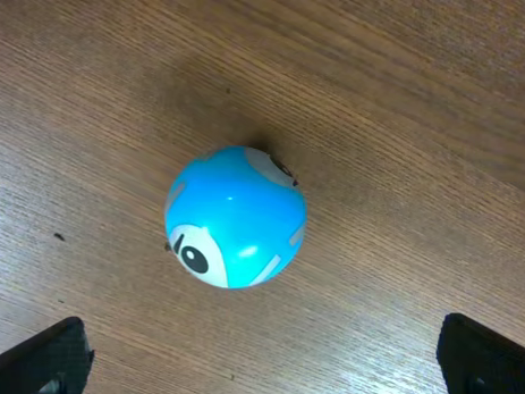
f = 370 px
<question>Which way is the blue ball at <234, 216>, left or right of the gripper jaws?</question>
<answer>Hmm, left.</answer>
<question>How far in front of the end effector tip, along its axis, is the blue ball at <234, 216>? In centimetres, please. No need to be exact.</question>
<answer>5cm or so.</answer>
